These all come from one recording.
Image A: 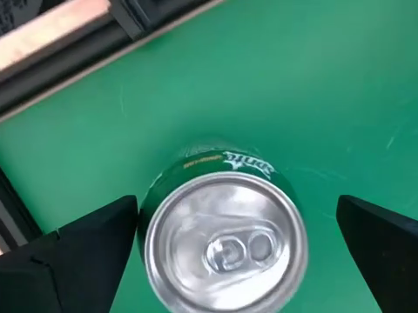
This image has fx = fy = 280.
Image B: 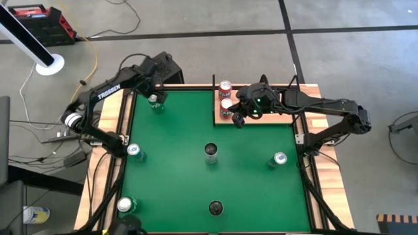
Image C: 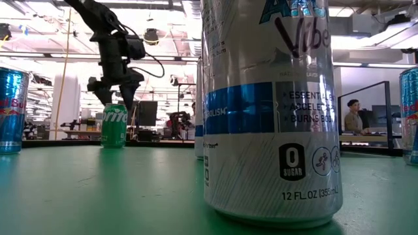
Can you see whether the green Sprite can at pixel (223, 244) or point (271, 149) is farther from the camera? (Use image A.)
Point (271, 149).

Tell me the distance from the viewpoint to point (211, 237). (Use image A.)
9.6cm.

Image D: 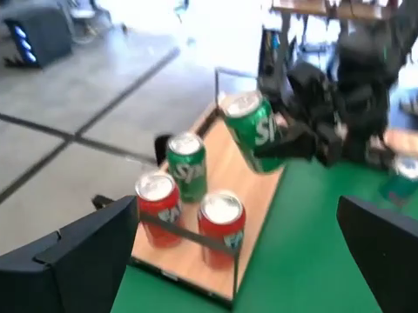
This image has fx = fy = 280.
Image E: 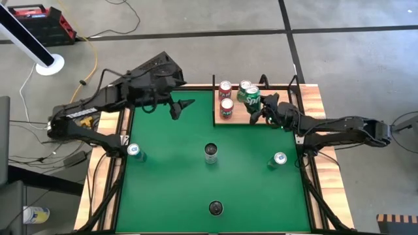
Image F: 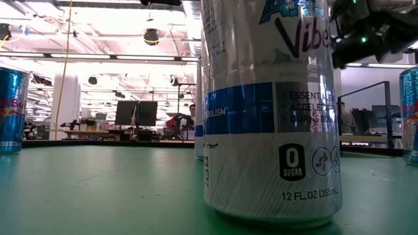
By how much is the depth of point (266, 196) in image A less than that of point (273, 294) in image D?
36.4cm.

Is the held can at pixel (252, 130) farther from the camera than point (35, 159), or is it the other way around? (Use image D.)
Point (35, 159).

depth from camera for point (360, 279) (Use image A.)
24.0cm.

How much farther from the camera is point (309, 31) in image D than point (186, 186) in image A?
293.7cm.

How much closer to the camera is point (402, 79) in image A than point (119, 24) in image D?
390.4cm.

